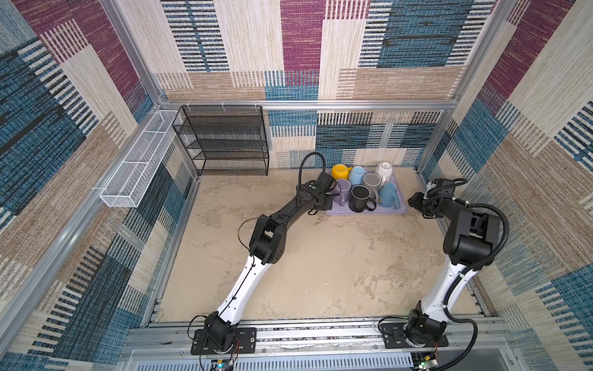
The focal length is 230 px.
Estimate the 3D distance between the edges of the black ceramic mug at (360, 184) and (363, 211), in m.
0.122
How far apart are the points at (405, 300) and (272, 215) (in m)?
0.564
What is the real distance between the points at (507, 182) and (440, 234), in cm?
33.3
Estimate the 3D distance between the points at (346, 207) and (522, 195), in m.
0.592
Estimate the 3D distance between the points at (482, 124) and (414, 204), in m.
0.363
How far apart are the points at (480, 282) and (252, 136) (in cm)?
110.7
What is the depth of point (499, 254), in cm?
78.2
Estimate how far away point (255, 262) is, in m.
0.678
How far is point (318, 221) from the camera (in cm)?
103.5
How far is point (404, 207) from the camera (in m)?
1.068
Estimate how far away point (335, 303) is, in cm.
82.4
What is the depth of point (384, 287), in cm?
85.7
